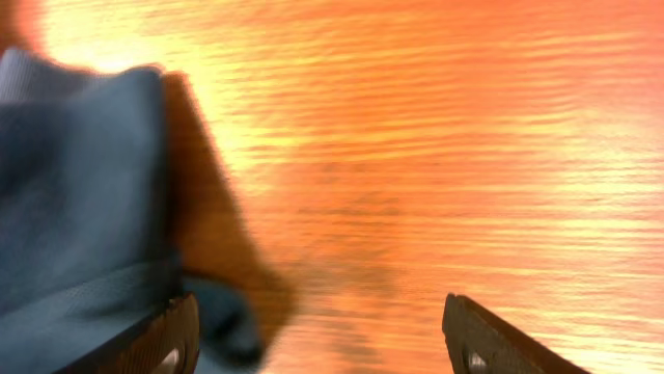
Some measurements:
1. I need the actual distance from the spot at pixel 33,109 to the blue shirt at 83,208, not the on-screen one. Tell me briefly.
Looks like 0.043 m.
2. Given 0.2 m, is the blue shirt at 83,208 nearer the camera than that? Write 1 for yes and 0 for no.
1
3. Quick check: how far is the spot at pixel 24,161 from the spot at pixel 419,295? Tell me briefly.
Straight line: 0.156 m.
4. How far off is the spot at pixel 644,37 from whoever took this picture? Tell me briefly.
Roughly 0.109 m.
5. Under 0.06 m from the camera, the spot at pixel 66,300? Write 1 for yes and 0 for no.
0
6. Say how far the spot at pixel 644,37 is from the spot at pixel 627,114. Tell me briefly.
Somewhere around 0.025 m.
